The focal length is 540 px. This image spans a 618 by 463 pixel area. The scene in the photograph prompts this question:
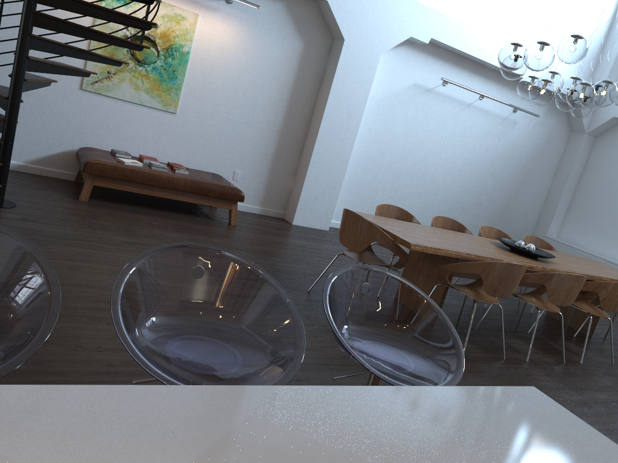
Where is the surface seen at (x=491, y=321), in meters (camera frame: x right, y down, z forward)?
(1.89, 0.93, 5.53)

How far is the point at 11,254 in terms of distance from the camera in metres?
1.31

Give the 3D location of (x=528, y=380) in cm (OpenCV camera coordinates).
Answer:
(171, 116, 417)

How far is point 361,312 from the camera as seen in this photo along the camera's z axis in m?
1.91

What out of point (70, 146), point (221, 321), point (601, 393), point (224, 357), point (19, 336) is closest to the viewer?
point (19, 336)

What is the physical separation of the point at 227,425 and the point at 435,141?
7.97 metres

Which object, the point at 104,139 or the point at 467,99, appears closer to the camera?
the point at 104,139

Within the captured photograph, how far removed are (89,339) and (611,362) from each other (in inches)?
192

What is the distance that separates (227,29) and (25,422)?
6.34m

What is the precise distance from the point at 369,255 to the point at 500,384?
153cm

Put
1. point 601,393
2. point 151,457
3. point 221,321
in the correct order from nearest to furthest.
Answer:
1. point 151,457
2. point 221,321
3. point 601,393

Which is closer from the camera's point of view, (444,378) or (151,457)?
(151,457)

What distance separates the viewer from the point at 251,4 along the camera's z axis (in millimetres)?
6313

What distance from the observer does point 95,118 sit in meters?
6.21

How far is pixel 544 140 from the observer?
9538 mm

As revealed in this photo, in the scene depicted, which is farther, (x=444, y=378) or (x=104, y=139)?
(x=104, y=139)

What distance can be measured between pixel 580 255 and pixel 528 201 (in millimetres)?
1347

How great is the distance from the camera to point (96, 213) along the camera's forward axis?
5.26 meters

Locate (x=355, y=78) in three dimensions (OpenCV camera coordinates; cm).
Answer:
(62, -206, 718)

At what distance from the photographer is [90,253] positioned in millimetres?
4164

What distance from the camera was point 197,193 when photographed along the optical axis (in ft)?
19.9

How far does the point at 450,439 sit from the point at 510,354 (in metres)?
3.77

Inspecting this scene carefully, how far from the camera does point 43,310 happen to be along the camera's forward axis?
48.3 inches
